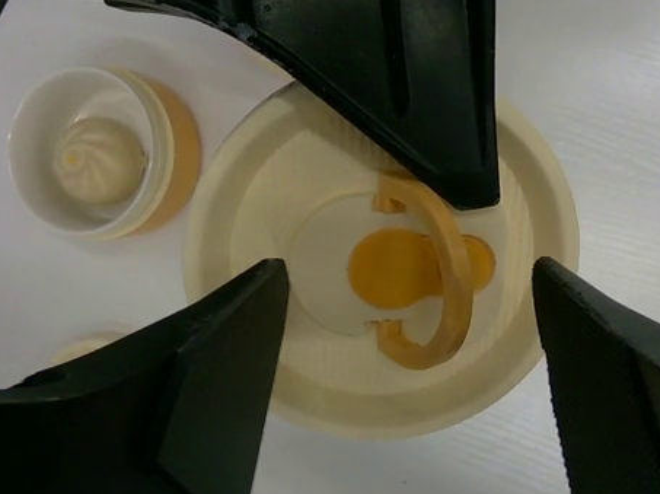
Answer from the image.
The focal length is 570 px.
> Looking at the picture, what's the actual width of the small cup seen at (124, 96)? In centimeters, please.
12.1 centimeters
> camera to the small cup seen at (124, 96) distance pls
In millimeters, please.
381 millimeters
